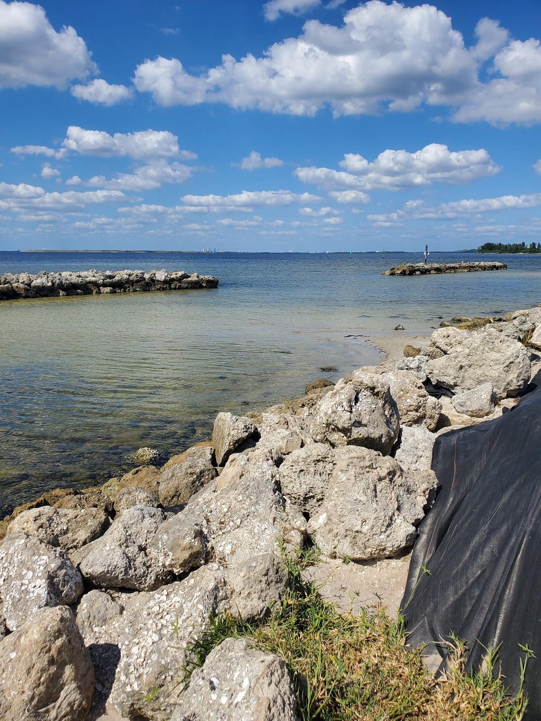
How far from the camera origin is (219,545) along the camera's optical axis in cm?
412

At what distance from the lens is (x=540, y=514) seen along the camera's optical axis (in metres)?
3.17

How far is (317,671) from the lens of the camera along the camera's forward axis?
2912 mm

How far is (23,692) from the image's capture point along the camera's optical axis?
2828 mm

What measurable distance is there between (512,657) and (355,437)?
7.43 feet

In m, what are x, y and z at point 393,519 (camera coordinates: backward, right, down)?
(-3.99, 0.98, 1.27)

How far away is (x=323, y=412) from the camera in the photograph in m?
4.92

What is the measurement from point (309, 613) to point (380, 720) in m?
0.83

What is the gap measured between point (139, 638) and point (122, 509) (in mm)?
2502

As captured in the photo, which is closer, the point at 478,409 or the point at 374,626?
the point at 374,626

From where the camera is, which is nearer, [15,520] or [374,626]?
[374,626]

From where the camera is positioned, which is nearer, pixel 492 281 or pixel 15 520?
pixel 15 520

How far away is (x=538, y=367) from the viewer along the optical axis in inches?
356

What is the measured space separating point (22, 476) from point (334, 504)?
203 inches

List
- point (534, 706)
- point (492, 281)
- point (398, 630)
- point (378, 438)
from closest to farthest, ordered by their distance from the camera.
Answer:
1. point (534, 706)
2. point (398, 630)
3. point (378, 438)
4. point (492, 281)

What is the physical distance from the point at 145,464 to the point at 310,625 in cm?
472

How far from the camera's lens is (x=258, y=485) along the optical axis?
4.43 meters

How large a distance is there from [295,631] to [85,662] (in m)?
1.31

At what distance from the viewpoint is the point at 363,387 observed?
198 inches

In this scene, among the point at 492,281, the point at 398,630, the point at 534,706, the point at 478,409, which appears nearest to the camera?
the point at 534,706

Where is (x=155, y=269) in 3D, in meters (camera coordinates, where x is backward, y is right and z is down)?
(-77.06, -17.68, -14.01)

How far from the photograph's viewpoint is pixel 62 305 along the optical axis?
1221 inches

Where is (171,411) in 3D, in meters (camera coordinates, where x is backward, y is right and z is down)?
(-9.88, -1.95, 1.01)
